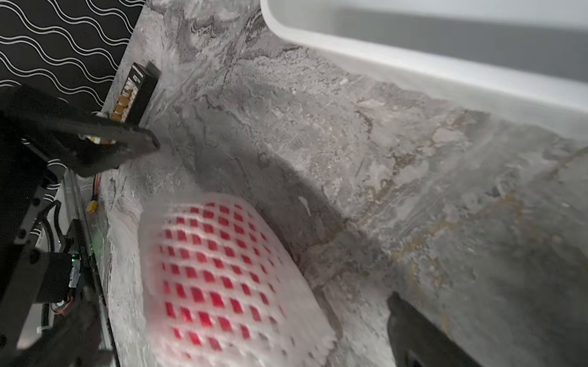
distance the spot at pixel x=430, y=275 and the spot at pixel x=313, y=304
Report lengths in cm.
Close to 5.7 centimetres.

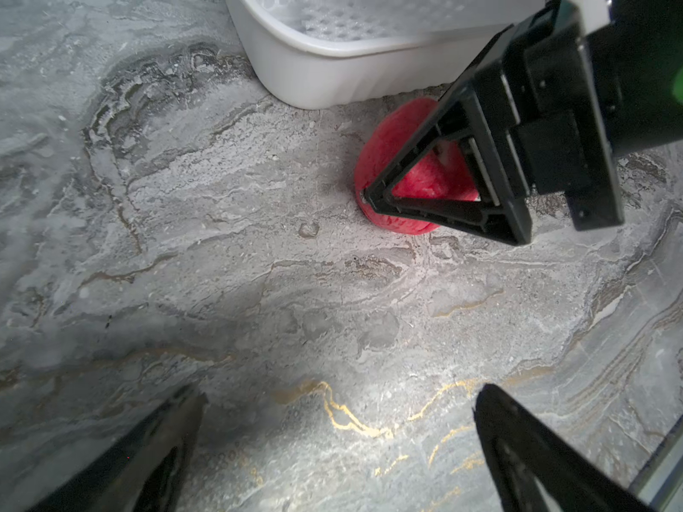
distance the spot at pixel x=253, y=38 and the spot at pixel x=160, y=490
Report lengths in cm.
Close to 20.0 centimetres.

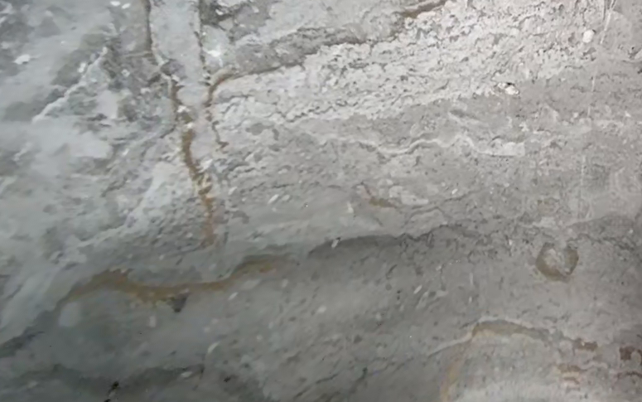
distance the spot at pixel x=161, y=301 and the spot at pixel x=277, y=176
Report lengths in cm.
Close to 3.8 centimetres.

